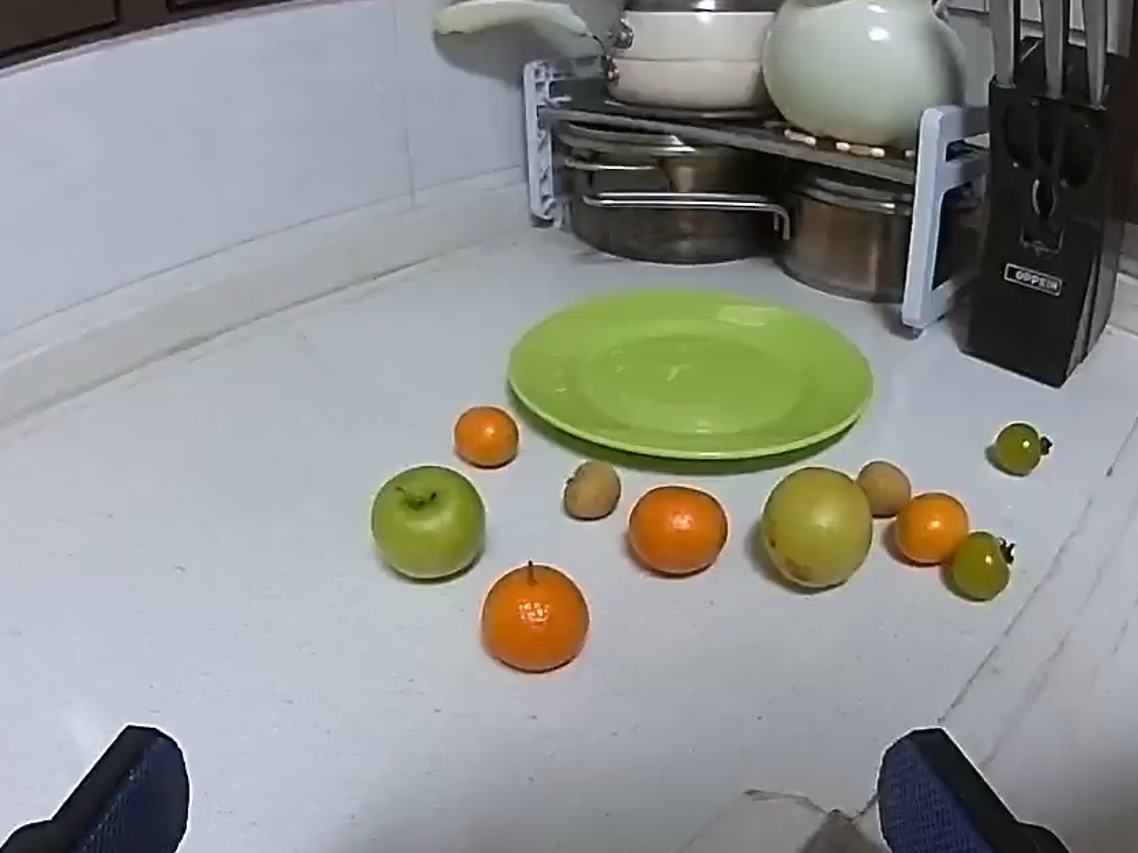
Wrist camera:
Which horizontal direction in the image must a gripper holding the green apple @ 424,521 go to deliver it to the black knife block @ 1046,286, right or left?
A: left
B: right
B
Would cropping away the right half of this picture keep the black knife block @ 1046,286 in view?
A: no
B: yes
A
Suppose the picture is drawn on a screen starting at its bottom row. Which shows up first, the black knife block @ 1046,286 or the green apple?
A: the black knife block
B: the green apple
B
